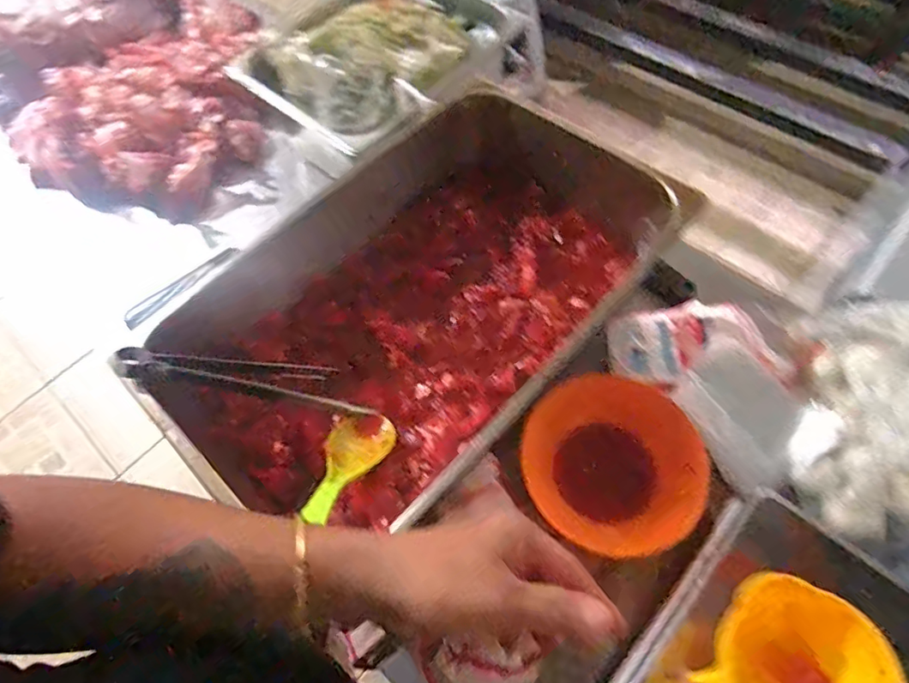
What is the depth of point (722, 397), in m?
0.56
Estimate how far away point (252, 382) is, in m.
0.52
